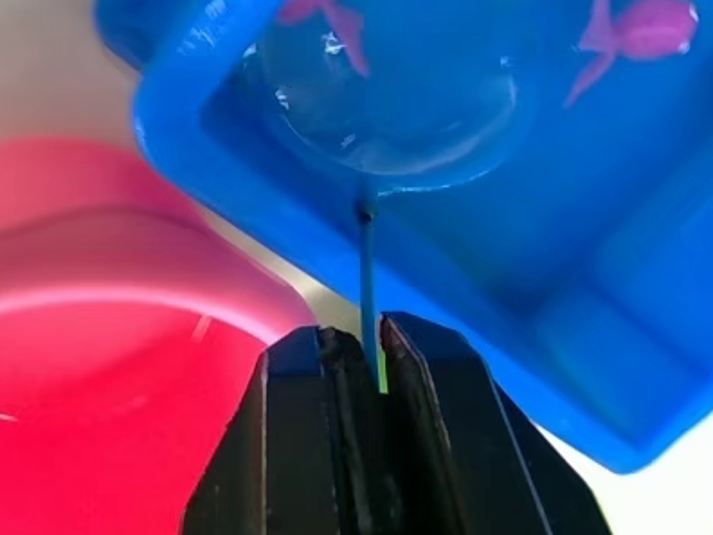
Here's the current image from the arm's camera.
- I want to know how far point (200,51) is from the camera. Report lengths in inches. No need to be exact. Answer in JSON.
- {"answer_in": 4}
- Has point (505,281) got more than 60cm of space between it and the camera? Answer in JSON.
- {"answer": false}
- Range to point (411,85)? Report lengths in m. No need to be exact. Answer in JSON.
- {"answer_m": 0.19}
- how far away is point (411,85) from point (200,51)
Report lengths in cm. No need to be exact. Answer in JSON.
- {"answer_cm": 9}
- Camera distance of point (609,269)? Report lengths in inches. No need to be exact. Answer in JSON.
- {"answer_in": 10}
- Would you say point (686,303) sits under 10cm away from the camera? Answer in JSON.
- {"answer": false}
